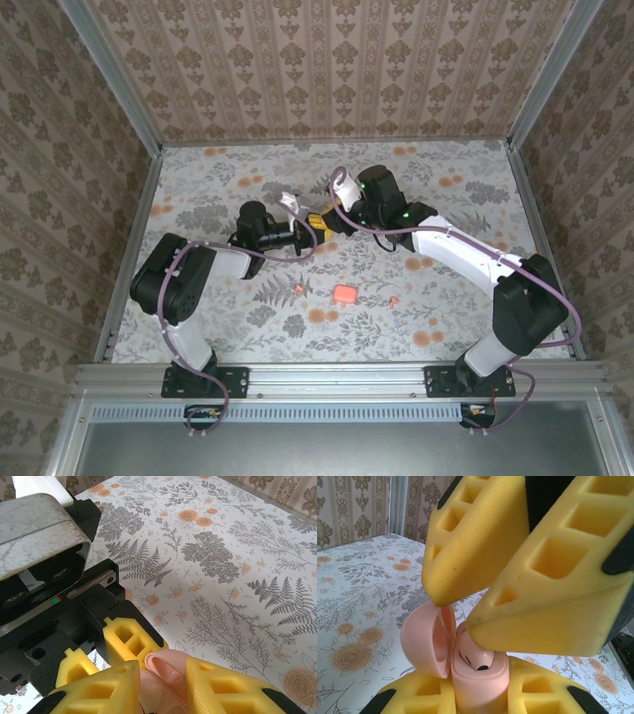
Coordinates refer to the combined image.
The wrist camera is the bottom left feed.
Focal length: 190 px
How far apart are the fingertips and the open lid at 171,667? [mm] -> 6
